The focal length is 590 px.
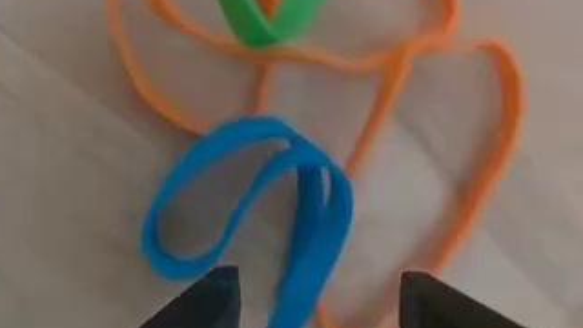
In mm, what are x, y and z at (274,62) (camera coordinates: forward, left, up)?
(114, 3, 19)

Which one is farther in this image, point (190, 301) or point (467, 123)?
point (467, 123)

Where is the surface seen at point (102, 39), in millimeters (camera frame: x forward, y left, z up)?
(104, 33, 22)

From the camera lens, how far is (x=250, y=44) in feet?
0.34

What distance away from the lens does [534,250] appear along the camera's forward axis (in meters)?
0.14

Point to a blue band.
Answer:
[235,214]

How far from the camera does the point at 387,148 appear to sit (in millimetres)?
125

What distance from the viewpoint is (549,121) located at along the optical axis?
137mm

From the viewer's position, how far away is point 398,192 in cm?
12.7

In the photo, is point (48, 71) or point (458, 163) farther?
point (458, 163)

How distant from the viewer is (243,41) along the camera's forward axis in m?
0.10

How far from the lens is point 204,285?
94mm

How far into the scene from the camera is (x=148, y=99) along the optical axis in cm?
10.7

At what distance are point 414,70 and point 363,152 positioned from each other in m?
0.02

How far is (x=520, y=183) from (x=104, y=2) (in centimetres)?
9.7

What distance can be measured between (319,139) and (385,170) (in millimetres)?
17

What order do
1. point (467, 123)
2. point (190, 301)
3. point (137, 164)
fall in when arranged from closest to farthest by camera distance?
point (190, 301) < point (137, 164) < point (467, 123)

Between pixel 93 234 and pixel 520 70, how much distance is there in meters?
0.10
